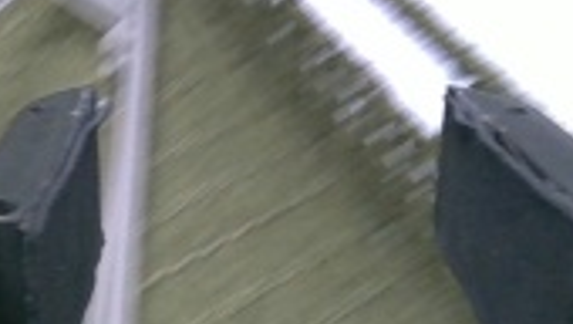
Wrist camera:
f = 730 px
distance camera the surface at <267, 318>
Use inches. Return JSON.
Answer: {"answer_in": 10.4}
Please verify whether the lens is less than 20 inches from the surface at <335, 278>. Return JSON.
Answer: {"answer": true}
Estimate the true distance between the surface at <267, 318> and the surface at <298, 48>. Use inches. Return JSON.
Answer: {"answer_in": 4.0}
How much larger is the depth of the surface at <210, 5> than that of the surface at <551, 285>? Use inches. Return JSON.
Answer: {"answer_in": 10.2}
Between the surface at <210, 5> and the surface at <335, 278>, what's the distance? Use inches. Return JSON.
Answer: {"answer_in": 5.6}
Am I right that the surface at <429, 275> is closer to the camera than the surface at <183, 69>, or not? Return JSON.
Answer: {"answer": true}
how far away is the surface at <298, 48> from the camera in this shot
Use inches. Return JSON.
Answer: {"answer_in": 11.2}
